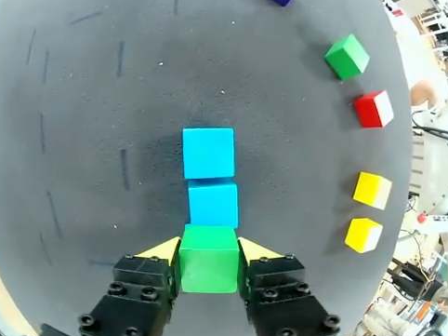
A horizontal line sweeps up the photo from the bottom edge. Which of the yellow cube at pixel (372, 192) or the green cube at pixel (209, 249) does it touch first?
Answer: the green cube
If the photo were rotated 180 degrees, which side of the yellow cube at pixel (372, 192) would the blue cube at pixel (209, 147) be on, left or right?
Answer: right
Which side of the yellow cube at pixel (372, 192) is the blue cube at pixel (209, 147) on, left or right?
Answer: left
